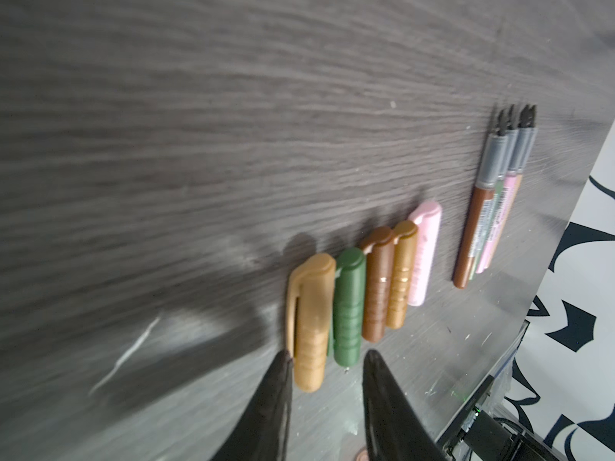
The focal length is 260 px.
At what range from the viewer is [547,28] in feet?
0.474

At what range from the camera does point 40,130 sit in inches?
1.97

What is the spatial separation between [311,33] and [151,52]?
40mm

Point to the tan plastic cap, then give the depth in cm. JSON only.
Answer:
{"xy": [308, 319], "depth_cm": 9.8}

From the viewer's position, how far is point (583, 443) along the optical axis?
578mm

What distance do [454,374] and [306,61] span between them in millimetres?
387

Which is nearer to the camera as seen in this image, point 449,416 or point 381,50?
point 381,50

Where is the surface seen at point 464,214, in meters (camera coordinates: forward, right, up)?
(0.169, 0.109, 0.011)

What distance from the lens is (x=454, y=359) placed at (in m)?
0.296

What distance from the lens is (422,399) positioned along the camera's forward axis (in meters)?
0.273

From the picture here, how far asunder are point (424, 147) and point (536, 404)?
890 mm

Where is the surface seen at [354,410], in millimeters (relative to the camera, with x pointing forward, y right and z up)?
(179, 34, -115)

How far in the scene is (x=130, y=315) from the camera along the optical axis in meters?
0.072

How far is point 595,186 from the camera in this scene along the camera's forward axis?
1.539 ft

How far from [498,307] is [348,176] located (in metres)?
0.371

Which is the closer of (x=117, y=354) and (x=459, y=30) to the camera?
(x=117, y=354)

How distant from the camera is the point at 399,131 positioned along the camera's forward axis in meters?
0.103

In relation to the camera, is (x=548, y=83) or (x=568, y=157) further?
(x=568, y=157)
